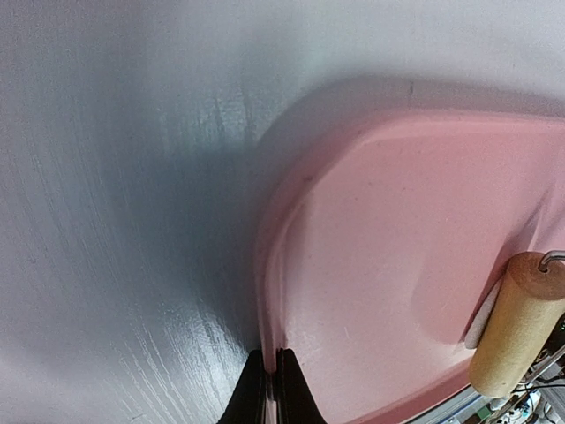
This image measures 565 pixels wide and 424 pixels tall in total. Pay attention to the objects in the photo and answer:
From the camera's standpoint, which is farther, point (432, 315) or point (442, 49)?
point (432, 315)

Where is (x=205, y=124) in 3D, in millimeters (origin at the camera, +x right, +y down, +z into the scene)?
(-14, -16, 58)

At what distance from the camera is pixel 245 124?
0.199 feet

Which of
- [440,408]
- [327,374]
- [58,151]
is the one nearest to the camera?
[58,151]

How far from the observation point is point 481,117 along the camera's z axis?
0.084m

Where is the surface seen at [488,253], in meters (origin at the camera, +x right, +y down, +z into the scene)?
(0.108, 0.024, 0.125)

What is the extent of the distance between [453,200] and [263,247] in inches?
2.93

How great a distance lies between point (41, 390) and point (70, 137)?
0.105 metres

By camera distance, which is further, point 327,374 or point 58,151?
point 327,374

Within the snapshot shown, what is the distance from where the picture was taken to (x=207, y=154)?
6.1 centimetres

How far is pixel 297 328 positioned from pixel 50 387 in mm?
101

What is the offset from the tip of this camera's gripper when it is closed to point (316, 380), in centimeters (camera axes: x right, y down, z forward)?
(2.0, 3.2, 3.4)

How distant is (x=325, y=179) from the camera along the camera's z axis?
0.079m

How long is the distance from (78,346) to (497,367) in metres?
0.221

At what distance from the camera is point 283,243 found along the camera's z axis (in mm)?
83

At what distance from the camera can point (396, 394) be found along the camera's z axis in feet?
0.568

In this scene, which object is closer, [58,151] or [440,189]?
[58,151]

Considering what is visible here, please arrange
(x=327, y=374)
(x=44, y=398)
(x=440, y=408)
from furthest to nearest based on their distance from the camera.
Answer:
1. (x=440, y=408)
2. (x=327, y=374)
3. (x=44, y=398)

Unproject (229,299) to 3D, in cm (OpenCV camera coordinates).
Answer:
(-1.3, 2.6, 8.1)

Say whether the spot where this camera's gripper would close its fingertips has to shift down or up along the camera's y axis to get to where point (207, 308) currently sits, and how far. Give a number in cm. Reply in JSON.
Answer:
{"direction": "up", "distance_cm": 2.3}

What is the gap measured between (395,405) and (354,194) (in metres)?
0.201

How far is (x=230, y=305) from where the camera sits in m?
0.082

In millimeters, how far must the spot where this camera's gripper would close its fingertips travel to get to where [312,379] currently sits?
47

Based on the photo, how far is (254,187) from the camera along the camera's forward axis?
2.68 inches

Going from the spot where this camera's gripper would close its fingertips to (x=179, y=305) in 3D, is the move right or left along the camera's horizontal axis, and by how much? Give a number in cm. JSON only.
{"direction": "left", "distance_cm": 2.6}

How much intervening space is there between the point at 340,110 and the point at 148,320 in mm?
75

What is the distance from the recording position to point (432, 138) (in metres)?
0.083
